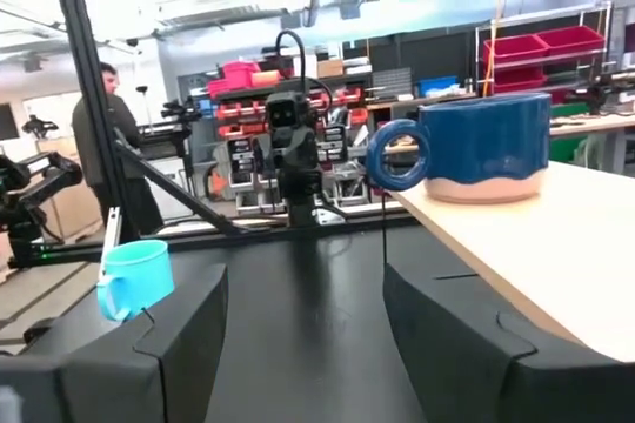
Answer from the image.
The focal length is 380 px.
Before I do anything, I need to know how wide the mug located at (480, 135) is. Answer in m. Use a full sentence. To grasp the mug located at (480, 135), the gripper must open about 0.087 m.
